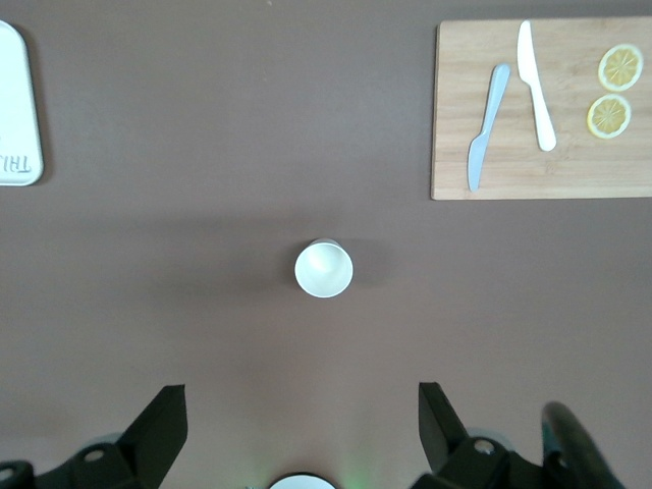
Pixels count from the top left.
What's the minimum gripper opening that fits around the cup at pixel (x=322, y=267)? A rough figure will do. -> Best guess: 8 centimetres.
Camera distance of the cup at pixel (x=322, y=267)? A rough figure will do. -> Approximately 59 centimetres.
